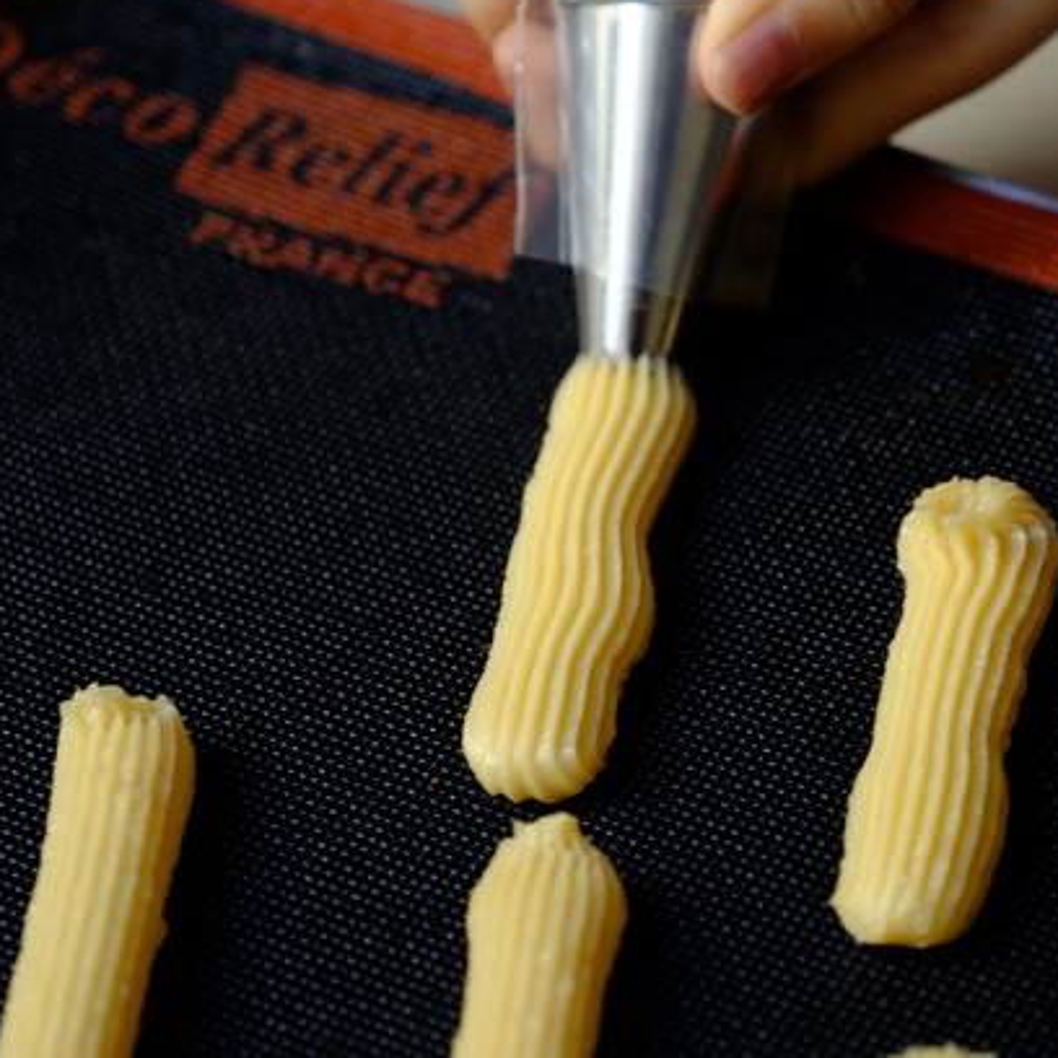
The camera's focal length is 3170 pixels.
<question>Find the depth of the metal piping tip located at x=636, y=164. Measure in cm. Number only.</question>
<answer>43.0</answer>
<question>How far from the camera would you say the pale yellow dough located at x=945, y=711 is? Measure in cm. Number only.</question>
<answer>39.9</answer>
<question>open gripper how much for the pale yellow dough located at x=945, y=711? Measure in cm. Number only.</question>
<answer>1.6</answer>
